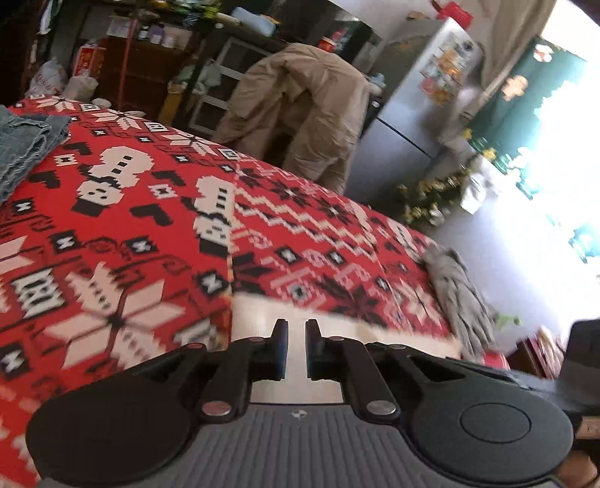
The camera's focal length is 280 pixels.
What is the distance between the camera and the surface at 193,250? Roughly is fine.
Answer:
Depth: 23 cm.
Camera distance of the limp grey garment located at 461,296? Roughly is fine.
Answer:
42 cm from the camera.
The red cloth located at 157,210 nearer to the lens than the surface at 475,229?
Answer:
Yes
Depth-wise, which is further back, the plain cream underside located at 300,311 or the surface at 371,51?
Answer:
Probably the surface at 371,51.
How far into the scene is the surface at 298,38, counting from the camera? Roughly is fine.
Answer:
130 cm.
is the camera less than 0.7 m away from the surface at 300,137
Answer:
No
